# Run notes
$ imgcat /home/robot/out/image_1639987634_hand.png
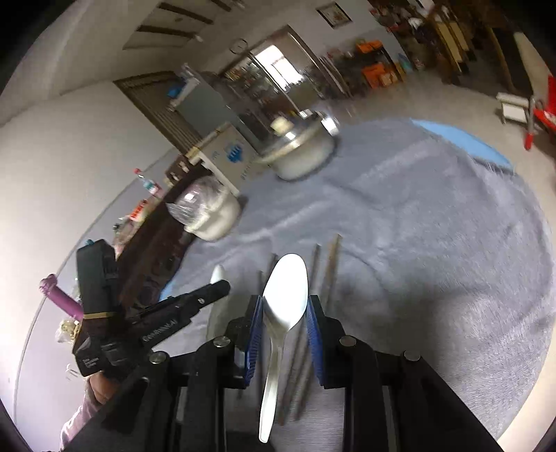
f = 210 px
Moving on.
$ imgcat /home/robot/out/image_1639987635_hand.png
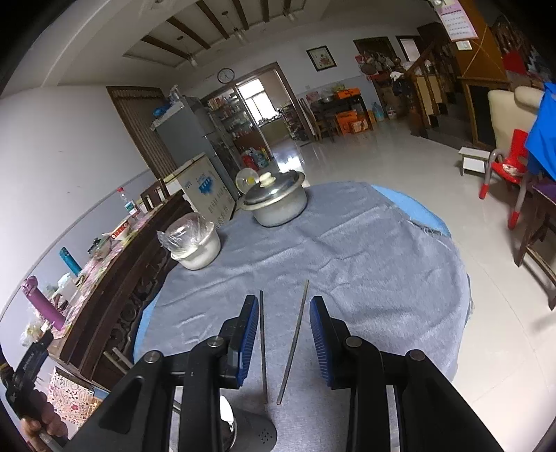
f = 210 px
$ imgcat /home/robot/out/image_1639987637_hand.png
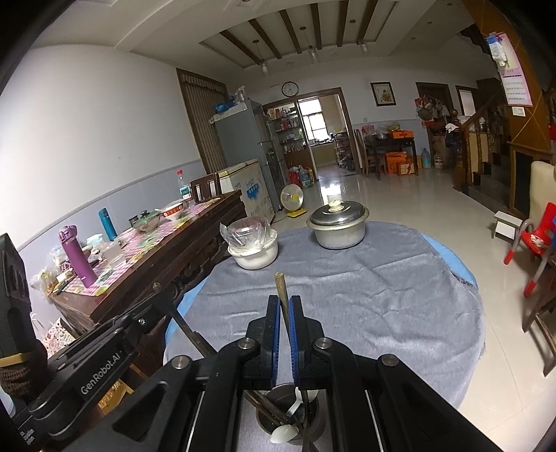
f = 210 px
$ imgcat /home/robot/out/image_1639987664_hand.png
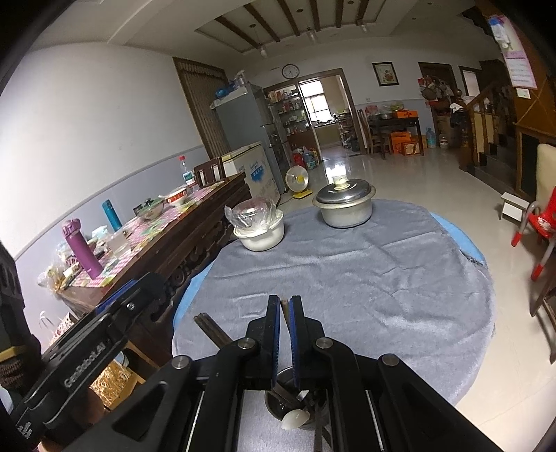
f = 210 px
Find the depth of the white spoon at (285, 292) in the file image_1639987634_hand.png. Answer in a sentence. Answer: The camera's distance to the white spoon at (285, 292) in the file image_1639987634_hand.png comes out to 12.7 cm.
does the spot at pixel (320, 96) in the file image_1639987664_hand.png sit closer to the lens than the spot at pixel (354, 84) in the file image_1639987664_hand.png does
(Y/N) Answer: N
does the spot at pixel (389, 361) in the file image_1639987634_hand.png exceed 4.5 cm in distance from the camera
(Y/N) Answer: Y
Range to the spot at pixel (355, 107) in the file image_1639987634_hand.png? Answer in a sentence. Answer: Relative to the camera, the spot at pixel (355, 107) in the file image_1639987634_hand.png sits at a depth of 267.4 cm.
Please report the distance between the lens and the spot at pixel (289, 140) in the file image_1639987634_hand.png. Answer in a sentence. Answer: The depth of the spot at pixel (289, 140) in the file image_1639987634_hand.png is 44.2 cm.
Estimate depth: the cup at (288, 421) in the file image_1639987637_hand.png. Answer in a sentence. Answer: Along the camera's viewing axis, the cup at (288, 421) in the file image_1639987637_hand.png is 21.2 cm out.
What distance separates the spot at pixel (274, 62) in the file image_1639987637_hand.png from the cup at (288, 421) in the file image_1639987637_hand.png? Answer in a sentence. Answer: The segment joining the spot at pixel (274, 62) in the file image_1639987637_hand.png and the cup at (288, 421) in the file image_1639987637_hand.png has a length of 469.2 cm.
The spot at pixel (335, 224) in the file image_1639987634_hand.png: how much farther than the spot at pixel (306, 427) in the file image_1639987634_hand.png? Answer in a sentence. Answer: From the camera, the spot at pixel (335, 224) in the file image_1639987634_hand.png is more distant than the spot at pixel (306, 427) in the file image_1639987634_hand.png by 17.3 cm.
